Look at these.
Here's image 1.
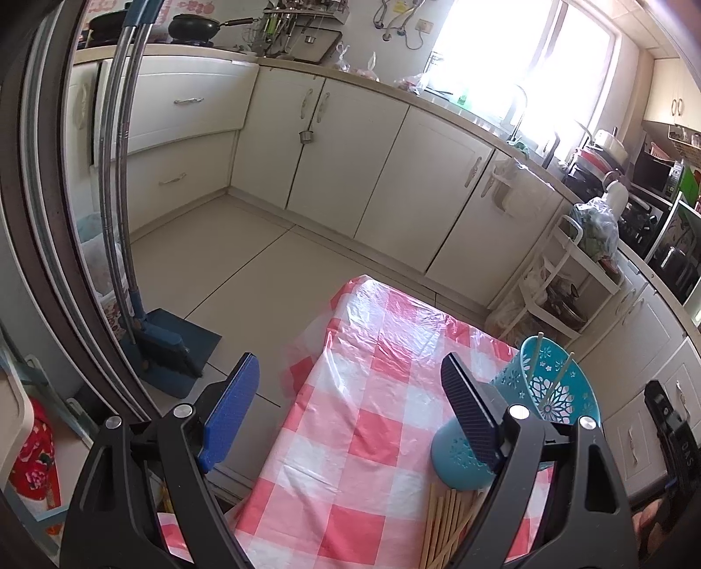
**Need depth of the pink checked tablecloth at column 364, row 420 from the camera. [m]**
0.263 meters

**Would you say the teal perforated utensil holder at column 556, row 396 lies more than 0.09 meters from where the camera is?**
yes

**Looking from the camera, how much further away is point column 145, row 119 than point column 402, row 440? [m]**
0.297 meters

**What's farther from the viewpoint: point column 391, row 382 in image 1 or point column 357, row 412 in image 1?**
point column 391, row 382 in image 1

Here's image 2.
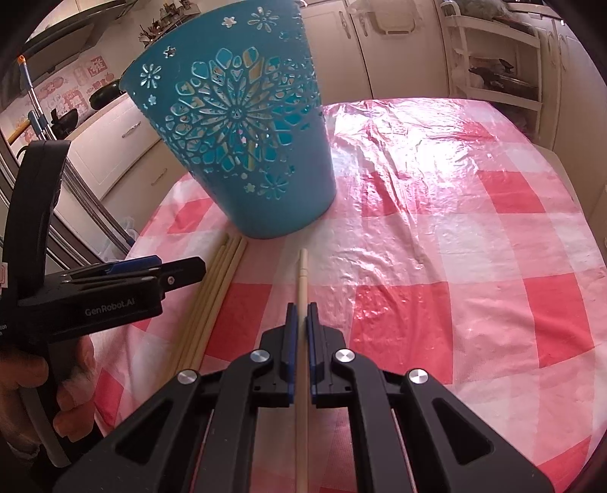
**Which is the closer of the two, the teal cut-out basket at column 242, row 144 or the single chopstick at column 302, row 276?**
the teal cut-out basket

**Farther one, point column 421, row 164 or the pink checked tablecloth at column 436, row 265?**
point column 421, row 164

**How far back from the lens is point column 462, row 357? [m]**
0.086 meters

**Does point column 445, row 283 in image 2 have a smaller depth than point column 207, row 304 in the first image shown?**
yes

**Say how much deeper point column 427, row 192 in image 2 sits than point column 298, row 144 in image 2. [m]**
0.030 meters

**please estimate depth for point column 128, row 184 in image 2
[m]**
0.897 meters

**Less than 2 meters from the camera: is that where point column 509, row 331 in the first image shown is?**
yes

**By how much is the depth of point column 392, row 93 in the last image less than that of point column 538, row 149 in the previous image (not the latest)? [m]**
0.360 meters

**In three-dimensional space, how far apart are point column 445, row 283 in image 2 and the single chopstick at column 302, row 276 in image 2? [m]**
0.087 meters

